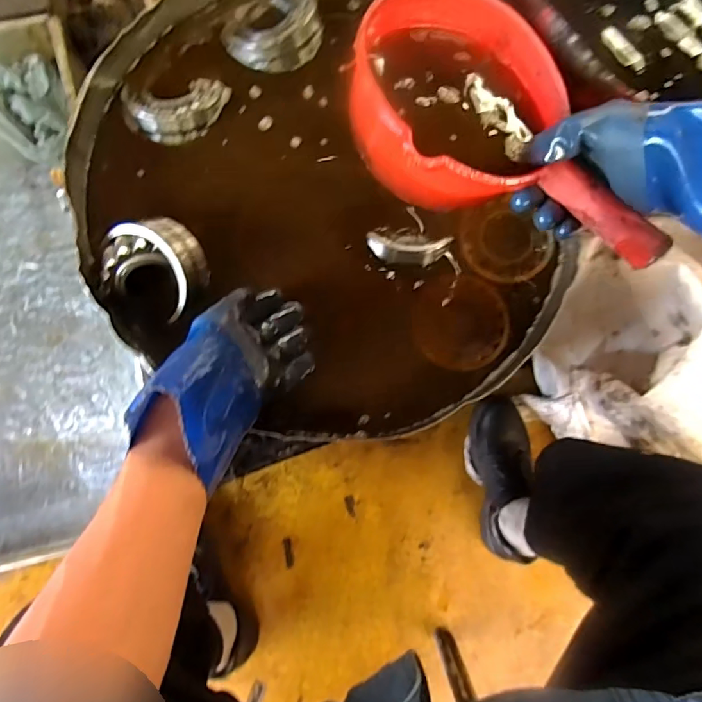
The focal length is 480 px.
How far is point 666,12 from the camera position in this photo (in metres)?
0.71

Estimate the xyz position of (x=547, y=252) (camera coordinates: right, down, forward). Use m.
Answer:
(0.240, -0.120, 0.587)

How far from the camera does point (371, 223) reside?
1.868ft

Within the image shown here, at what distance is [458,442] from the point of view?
0.90m

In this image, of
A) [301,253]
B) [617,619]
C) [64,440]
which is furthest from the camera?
[64,440]

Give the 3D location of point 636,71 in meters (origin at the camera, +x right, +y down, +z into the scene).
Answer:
(0.402, -0.395, 0.673)

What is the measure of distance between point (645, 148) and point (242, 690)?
942 millimetres

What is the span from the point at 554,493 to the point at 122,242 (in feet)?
2.08

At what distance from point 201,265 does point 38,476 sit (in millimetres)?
463

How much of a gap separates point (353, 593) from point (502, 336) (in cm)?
55.1

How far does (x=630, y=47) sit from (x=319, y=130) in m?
0.47

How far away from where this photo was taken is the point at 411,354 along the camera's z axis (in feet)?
1.82

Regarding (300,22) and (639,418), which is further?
(639,418)

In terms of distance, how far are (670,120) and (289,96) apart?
419mm

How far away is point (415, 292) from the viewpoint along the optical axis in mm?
563

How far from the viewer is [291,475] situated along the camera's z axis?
86.6 centimetres

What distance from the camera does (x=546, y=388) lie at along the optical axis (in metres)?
0.89

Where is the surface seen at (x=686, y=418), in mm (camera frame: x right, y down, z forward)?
(408, 81, 593)

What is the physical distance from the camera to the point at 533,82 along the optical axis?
411mm

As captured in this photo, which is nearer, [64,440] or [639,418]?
[639,418]

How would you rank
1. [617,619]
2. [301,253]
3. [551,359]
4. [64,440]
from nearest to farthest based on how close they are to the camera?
1. [617,619]
2. [301,253]
3. [64,440]
4. [551,359]

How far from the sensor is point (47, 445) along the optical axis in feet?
2.39
